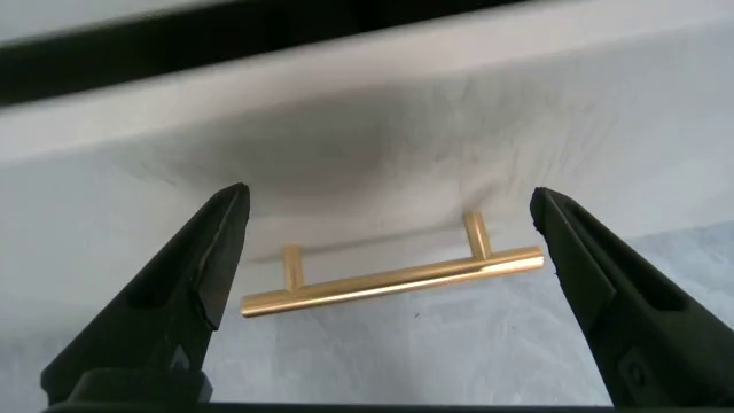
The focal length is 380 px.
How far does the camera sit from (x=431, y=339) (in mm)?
579

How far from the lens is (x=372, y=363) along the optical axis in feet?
1.92

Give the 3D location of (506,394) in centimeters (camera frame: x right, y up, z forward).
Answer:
(20.0, -26.8, 52.6)

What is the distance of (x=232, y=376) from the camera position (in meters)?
0.57

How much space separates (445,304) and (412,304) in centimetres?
5.2

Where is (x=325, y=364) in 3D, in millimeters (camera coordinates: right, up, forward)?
(-64, -254, 594)

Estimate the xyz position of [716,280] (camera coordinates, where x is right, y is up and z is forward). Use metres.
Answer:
(0.467, -0.101, 0.493)

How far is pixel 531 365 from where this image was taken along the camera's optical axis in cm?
53.8

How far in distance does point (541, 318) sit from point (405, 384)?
22.7cm

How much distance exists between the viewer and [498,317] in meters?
0.57

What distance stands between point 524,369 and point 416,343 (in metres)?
0.16

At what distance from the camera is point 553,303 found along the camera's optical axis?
0.56m

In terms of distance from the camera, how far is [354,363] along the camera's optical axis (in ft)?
1.93

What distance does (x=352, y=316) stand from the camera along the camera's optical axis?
604 millimetres

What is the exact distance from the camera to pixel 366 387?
1.880 feet
